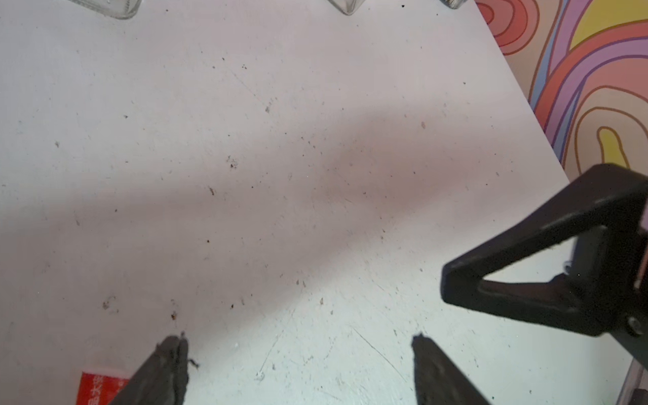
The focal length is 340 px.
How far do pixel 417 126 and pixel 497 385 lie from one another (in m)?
0.218

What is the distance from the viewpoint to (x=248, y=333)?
18.7cm

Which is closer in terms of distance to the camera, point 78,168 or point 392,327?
point 78,168

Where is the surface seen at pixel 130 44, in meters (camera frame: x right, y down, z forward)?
(-0.119, -0.091, 0.190)

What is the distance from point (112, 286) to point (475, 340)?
10.66 inches

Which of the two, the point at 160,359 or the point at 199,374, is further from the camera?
the point at 199,374

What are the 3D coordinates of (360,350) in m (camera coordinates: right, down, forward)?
(0.021, 0.086, 0.229)

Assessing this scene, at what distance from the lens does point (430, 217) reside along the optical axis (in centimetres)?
31.6

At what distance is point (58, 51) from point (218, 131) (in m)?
0.095

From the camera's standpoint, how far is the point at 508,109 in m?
0.507

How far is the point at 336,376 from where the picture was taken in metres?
0.213

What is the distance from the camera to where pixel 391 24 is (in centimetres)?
39.0

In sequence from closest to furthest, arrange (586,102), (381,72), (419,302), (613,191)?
1. (613,191)
2. (419,302)
3. (381,72)
4. (586,102)

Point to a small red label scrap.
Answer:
[96,402]

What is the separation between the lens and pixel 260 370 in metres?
0.186

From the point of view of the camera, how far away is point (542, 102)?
0.619 meters

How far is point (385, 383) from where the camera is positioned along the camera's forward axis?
0.234 m

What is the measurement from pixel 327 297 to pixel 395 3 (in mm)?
358
